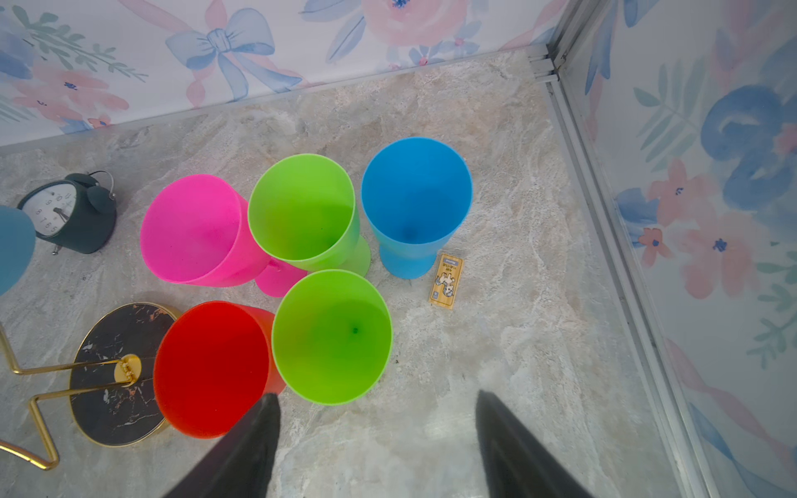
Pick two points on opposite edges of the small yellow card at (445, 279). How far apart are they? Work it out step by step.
Actual size ≈ 6.0 cm
Edge pixels: (439, 305), (452, 255)
Size in the image = √((452 - 439)² + (305 - 255)²) = 52 px
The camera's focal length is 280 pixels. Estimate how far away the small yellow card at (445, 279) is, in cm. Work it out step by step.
Distance = focal length · actual size / size in the image = 280 · 6.0 / 52 = 32.3 cm
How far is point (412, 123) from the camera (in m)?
0.413
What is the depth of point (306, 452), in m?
0.322
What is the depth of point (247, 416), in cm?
8.2
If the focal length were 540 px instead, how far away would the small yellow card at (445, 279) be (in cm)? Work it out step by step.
Distance = focal length · actual size / size in the image = 540 · 6.0 / 52 = 62.3 cm
